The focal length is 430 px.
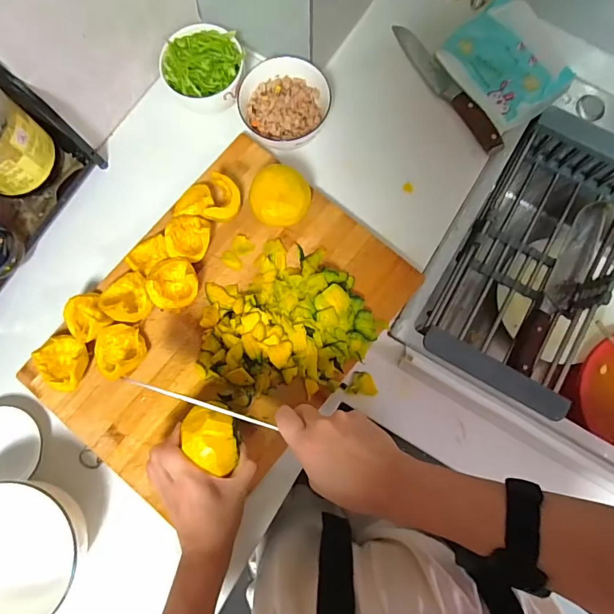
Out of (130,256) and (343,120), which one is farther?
(343,120)

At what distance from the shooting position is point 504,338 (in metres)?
0.69

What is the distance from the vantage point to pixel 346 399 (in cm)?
52.3

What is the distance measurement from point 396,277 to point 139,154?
1.275 ft

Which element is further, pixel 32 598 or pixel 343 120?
pixel 343 120

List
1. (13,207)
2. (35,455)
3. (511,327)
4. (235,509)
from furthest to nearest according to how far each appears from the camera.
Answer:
(511,327)
(13,207)
(35,455)
(235,509)

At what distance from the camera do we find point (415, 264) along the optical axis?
0.55m

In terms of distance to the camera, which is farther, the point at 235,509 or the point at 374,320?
the point at 374,320

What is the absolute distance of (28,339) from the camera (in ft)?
1.86

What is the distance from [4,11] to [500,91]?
53.6cm

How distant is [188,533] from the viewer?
0.40m

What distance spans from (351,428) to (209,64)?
0.47 m

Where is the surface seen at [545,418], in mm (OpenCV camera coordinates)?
(285, 133, 509)

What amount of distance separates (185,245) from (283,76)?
10.04 inches

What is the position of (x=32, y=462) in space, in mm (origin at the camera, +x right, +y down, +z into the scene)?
(-317, 180, 492)

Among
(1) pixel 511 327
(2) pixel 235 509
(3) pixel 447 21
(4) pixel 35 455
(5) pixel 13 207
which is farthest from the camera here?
(1) pixel 511 327

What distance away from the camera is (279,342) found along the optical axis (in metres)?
0.49

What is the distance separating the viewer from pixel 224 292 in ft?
1.72

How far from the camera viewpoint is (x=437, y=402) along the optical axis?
522mm

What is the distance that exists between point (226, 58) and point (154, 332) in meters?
0.35

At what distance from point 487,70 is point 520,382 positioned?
0.40 metres

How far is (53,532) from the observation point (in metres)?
0.48

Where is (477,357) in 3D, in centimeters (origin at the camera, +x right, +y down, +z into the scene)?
(21.4, 6.4, 53.5)
